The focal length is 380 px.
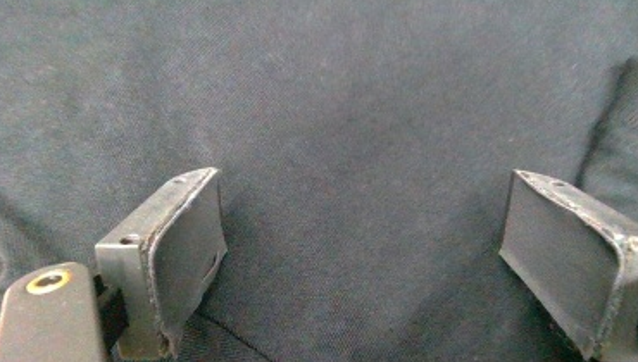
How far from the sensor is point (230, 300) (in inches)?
4.60

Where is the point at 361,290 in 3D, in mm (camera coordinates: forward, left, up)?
(133, -15, -39)

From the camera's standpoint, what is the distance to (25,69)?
0.156 metres

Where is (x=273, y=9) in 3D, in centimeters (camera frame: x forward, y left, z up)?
(16.1, 2.0, 7.4)

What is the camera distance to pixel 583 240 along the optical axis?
0.238 feet

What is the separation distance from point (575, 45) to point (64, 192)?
0.700ft

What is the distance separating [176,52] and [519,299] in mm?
158

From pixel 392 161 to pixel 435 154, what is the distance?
0.018 metres

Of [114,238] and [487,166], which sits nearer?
[114,238]

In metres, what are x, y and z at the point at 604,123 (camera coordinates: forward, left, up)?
(0.145, -0.115, 0.023)

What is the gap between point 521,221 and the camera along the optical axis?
0.310ft

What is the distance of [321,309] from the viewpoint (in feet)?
0.432

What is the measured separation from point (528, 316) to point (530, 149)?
65 mm

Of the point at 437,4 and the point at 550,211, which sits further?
the point at 437,4

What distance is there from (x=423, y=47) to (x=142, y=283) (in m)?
0.139

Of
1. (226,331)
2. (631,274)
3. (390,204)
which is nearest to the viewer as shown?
(631,274)

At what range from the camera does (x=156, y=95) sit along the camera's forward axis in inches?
5.93

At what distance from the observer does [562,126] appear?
0.147 metres

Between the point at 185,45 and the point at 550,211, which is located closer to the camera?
the point at 550,211

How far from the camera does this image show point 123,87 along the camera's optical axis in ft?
0.492

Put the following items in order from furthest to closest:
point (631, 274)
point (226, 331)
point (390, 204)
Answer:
point (390, 204) → point (226, 331) → point (631, 274)

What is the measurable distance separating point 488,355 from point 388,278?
4.2 centimetres

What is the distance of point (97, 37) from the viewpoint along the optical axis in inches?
6.27
